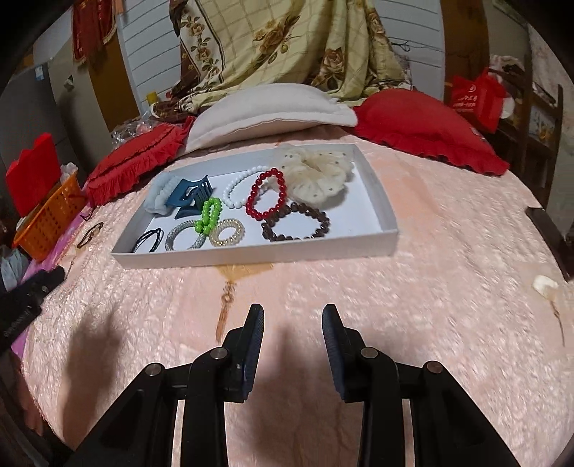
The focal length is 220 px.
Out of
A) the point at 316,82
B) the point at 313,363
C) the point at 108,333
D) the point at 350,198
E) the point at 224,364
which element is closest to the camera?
the point at 224,364

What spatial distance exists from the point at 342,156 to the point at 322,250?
166 mm

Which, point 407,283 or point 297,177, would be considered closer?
point 407,283

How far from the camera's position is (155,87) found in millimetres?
816

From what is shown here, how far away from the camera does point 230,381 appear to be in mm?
66

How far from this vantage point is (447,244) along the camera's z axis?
0.197 meters

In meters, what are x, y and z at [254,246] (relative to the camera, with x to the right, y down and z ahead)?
(-0.032, -0.008, 0.203)

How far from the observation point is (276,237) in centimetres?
23.0

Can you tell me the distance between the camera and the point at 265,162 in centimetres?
34.8

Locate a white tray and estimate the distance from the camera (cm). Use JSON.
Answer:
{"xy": [379, 201], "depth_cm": 23.3}

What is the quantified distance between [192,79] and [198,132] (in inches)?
26.83

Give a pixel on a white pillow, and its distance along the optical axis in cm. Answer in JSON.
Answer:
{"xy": [273, 111], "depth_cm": 37.6}

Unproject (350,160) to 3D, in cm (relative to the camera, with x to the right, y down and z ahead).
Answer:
(10.1, -15.6, 33.0)

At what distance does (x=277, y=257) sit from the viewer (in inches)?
8.34

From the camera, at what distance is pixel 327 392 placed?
132mm

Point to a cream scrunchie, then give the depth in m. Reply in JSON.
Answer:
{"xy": [318, 174], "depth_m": 0.258}

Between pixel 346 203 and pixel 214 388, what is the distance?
0.245 metres

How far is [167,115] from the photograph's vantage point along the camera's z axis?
2.373 ft

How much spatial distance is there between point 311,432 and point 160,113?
1150 mm

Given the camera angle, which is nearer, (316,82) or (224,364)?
(224,364)
